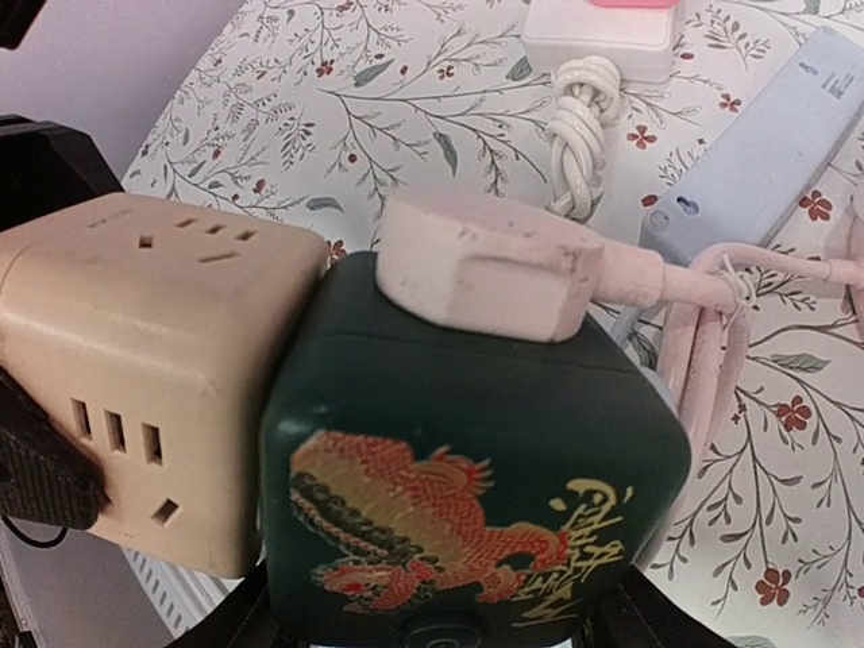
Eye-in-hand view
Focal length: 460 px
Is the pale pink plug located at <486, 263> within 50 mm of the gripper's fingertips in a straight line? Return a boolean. False
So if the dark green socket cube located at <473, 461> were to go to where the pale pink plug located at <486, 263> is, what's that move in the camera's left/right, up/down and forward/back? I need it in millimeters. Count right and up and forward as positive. 3, 23, 12
